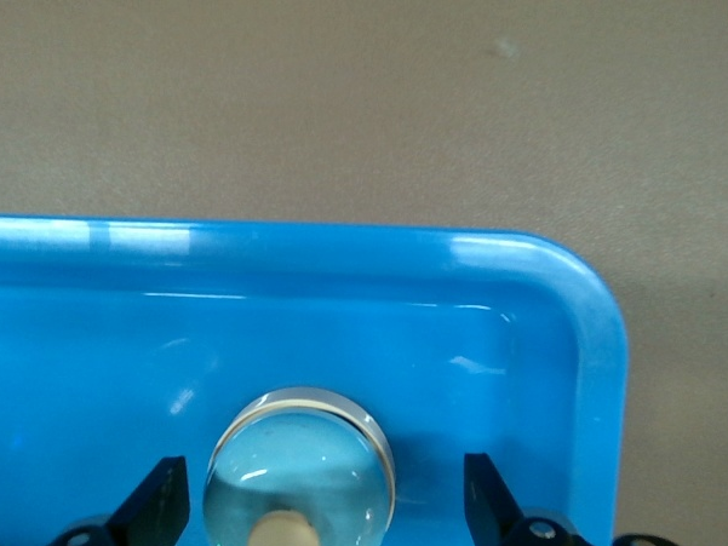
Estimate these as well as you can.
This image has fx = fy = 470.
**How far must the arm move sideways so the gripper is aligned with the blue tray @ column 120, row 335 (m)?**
0.072 meters left.

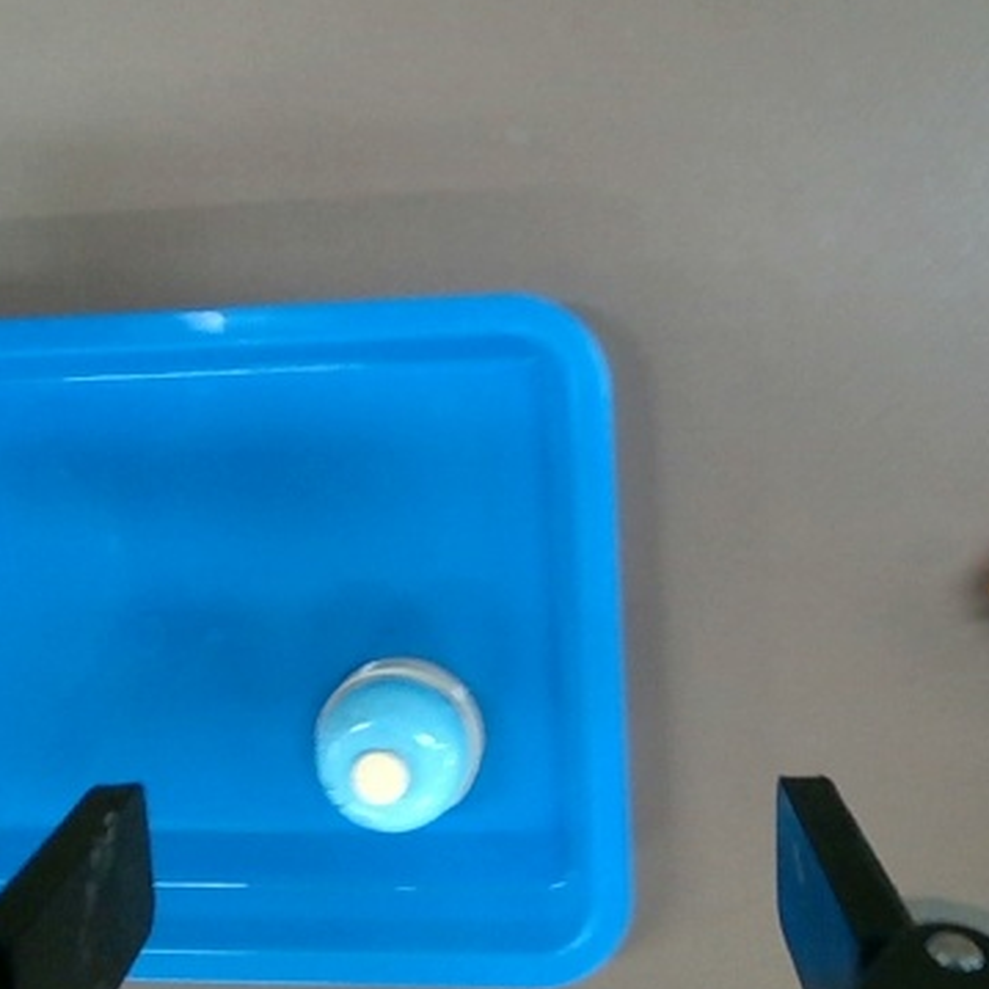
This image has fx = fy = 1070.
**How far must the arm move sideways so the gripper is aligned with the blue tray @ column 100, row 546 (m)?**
0.163 meters left.

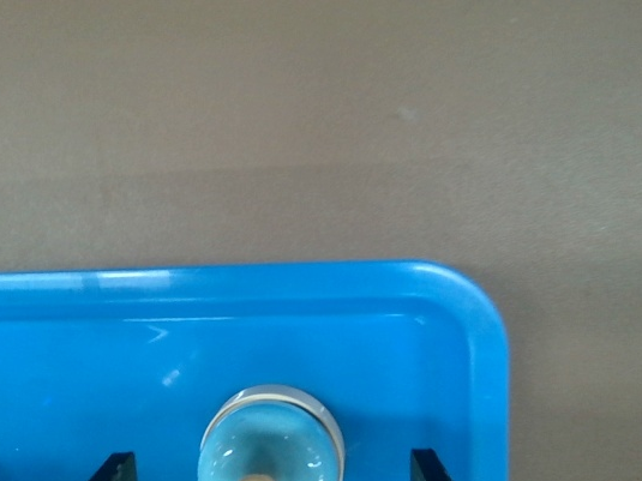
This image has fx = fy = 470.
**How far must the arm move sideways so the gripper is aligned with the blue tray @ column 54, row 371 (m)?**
0.107 meters left.

